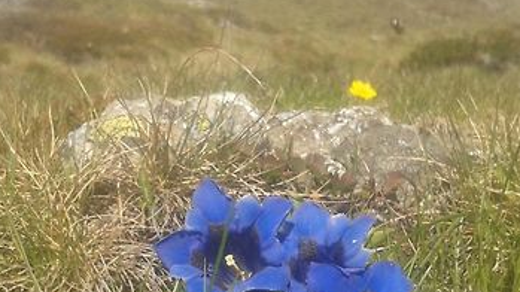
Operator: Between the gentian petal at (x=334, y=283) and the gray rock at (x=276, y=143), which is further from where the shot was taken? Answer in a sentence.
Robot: In terms of distance to the camera, between the gray rock at (x=276, y=143) and the gentian petal at (x=334, y=283) the larger belongs to the gray rock.
